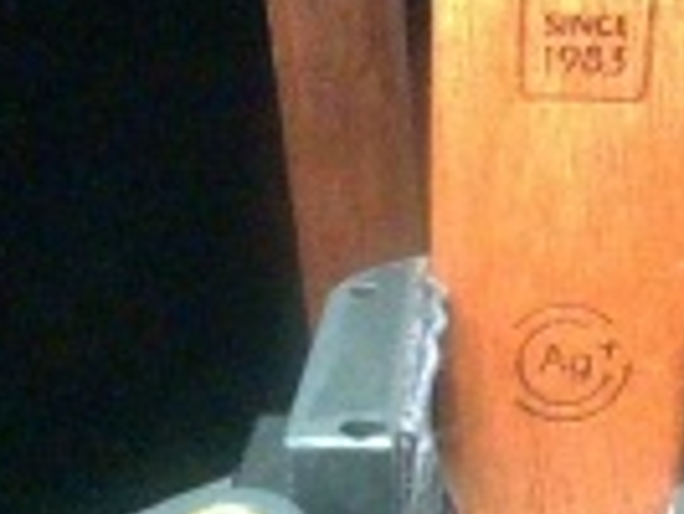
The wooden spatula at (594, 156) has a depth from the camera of 0.09 m.
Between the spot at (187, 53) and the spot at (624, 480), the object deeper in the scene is the spot at (187, 53).
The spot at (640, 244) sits 0.09 m from the camera.
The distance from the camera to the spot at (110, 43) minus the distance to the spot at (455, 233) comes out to 1.15 m.
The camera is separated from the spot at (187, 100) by 1.32 m.
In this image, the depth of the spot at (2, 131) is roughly 1.21 m.
